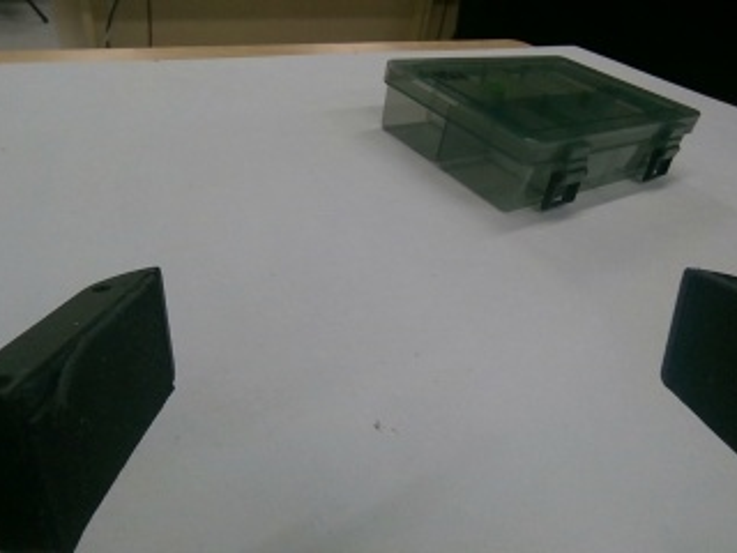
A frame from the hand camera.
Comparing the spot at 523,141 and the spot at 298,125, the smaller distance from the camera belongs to the spot at 523,141.
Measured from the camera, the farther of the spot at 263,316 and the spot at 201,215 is the spot at 201,215.
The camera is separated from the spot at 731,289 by 82 mm.
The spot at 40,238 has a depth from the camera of 211 mm.
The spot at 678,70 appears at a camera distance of 1078 mm.
